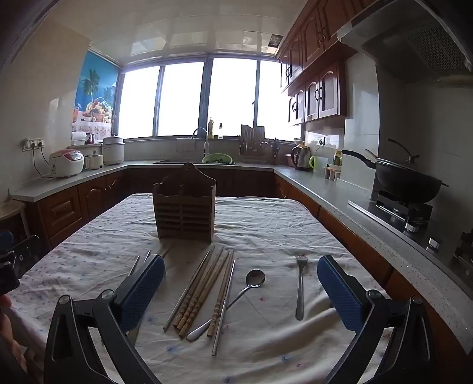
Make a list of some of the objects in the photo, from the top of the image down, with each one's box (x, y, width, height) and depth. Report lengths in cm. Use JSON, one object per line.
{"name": "white rice cooker", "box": [102, 136, 22, 29], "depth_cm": 147.6}
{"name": "electric kettle", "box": [291, 144, 21, 28], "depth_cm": 160.9}
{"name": "green basket", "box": [202, 153, 31, 11], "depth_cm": 186.5}
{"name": "wooden utensil holder", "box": [153, 163, 63, 80], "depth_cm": 40.0}
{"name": "wooden chopstick", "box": [163, 245, 52, 86], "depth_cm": 24.9}
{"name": "wooden chopstick", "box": [176, 247, 47, 85], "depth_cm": 30.2}
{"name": "wooden chopstick", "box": [179, 250, 51, 88], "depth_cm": 26.3}
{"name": "wooden chopstick", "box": [207, 250, 27, 87], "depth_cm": 22.9}
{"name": "metal fork", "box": [295, 256, 13, 64], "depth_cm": 35.4}
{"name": "metal spoon", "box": [186, 269, 79, 72], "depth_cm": 30.2}

